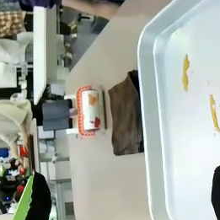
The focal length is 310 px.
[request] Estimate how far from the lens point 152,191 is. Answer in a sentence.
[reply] Point 152,191 is at a depth of 51.3 centimeters.
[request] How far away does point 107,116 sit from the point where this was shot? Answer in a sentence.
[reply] Measured from the camera, point 107,116 is 79.9 centimeters away.
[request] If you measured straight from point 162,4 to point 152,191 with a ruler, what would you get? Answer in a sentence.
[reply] Measured point to point, point 162,4 and point 152,191 are 32.7 centimeters apart.
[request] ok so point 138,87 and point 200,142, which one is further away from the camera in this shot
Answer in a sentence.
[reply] Checking point 138,87 against point 200,142, the farther from the camera turns out to be point 138,87.
